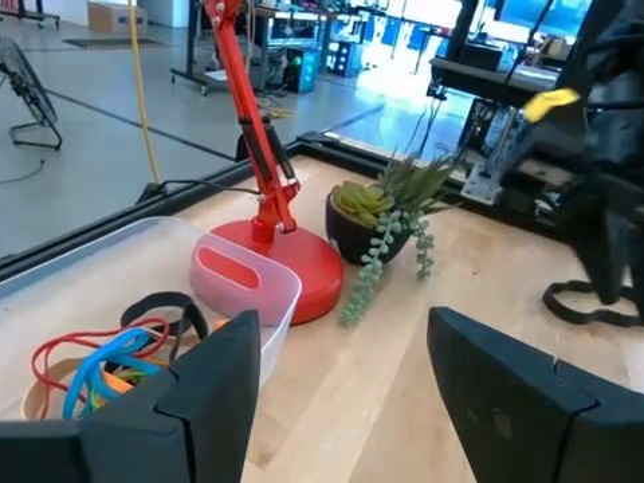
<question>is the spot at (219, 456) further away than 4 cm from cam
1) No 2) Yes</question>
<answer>2)</answer>
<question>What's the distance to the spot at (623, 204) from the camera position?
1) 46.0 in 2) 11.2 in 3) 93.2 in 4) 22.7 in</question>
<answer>2)</answer>
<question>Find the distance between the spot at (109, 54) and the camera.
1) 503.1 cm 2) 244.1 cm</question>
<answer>1)</answer>
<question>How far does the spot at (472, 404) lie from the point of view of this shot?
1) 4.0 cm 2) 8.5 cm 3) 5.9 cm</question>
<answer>2)</answer>
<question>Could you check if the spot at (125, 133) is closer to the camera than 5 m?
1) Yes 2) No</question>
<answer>1)</answer>
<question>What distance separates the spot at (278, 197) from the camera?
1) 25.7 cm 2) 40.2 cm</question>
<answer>2)</answer>
